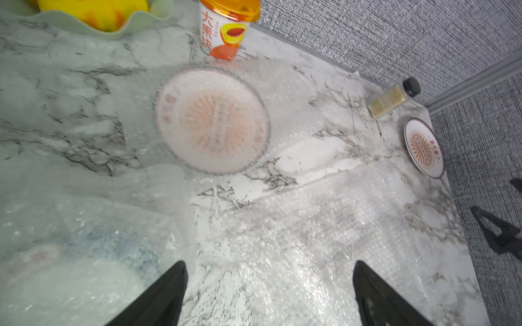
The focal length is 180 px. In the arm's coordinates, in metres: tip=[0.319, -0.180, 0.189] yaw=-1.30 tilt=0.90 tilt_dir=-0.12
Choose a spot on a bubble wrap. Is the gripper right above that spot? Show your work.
Bubble wrap: pixel (301, 235)
Going straight down, the gripper lands at: (208, 246)
Error right in the image ≈ 0.150 m
Error up in the image ≈ 0.012 m
Image right, in the arm's axes = (cos(yaw), sin(yaw)) = (cos(-1.30), sin(-1.30)) = (0.267, -0.964)
Image up, in the arm's axes = (-sin(yaw), cos(yaw)) = (0.964, 0.267)
Move = error right × image right + error up × image up = 0.150 × (0.267, -0.964) + 0.012 × (0.964, 0.267) = (0.052, -0.141) m
New position = tip + move = (0.319, -0.180) + (0.052, -0.141) = (0.371, -0.321) m
Distance to move = √(0.052² + (-0.141)²) = 0.150 m
Lined up (within 0.02 m)? 0.150 ≥ 0.02, so no
